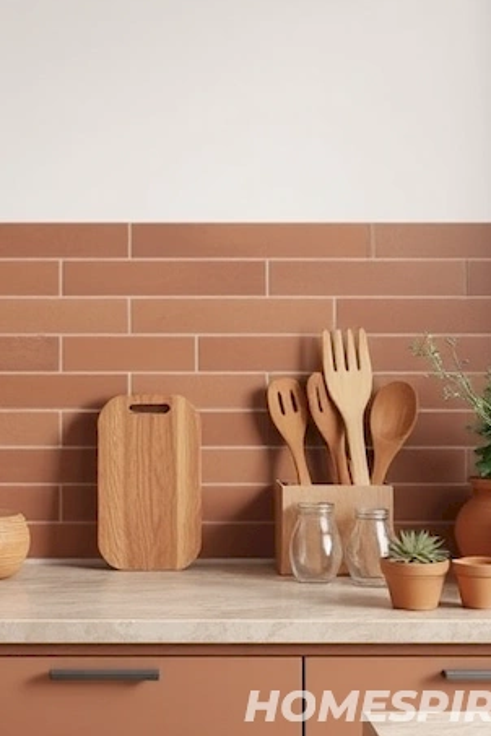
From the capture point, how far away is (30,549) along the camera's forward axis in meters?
3.17

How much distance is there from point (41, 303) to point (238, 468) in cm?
59

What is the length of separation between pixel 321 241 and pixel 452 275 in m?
0.31

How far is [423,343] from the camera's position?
3.23 meters

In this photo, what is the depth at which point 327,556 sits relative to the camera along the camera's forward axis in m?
2.91

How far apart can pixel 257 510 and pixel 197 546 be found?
6.8 inches

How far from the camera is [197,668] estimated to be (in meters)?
2.56

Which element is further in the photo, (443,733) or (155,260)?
(155,260)

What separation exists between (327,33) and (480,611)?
1.35m

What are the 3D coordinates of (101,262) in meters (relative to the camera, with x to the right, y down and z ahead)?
(-0.33, -0.24, 3.18)

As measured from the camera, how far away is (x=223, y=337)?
3.21 m

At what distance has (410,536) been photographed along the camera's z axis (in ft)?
8.92

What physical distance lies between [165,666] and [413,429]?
3.09 ft

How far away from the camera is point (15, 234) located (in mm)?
3163

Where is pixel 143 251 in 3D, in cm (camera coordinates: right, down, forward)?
(-23, -27, 319)

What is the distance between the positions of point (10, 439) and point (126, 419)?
27cm

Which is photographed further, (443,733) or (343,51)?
(343,51)

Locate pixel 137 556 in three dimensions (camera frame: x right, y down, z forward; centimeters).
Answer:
(-24, 42, 310)

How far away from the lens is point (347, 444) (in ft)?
10.4

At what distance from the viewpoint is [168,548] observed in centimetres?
310
